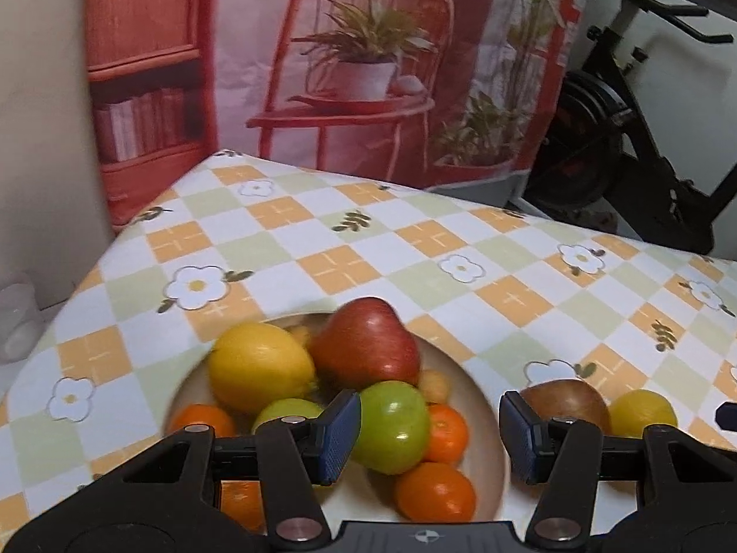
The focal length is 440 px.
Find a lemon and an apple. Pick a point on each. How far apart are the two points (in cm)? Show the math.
Lemon: at (258, 364), depth ≈ 21.5 cm
Apple: at (392, 441), depth ≈ 20.0 cm
Gap in the image plane ≈ 7.9 cm
Depth gap = 21.5 - 20.0 = 1.5 cm
Distance = √(gap in the image plane² + depth gap²) = √(7.9² + 1.5²) = 8.0 cm
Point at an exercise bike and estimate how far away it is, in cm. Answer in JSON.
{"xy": [582, 165], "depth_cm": 135.4}
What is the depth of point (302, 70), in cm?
69.9
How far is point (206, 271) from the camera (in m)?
0.333
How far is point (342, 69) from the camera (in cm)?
75.1
